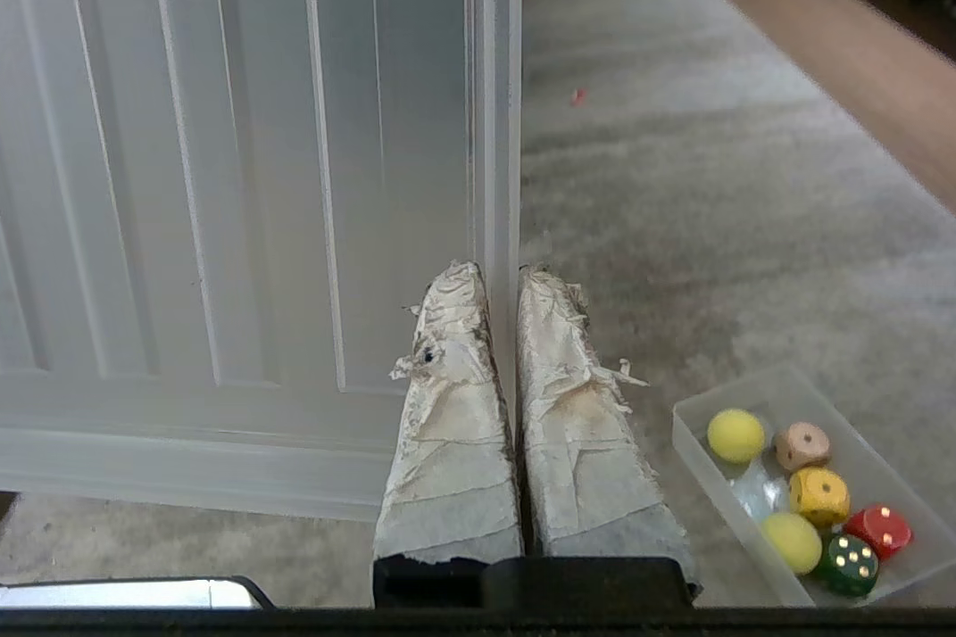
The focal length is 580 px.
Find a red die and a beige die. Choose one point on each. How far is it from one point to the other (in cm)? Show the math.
Red die: pixel (880, 530), depth ≈ 61.5 cm
Beige die: pixel (801, 446), depth ≈ 68.3 cm
Difference across the image ≈ 8.8 cm
Depth difference = 68.3 - 61.5 = 6.8 cm
Straight-line distance = sqrt(difference across the image^2 + depth difference^2) = sqrt(8.8^2 + 6.8^2) = 11.1 cm
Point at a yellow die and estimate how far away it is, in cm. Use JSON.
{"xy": [818, 497], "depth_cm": 64.6}
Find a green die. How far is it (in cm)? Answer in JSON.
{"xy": [849, 563], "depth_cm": 59.9}
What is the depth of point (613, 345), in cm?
87.2
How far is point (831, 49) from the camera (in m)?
1.36
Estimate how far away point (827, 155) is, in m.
1.11
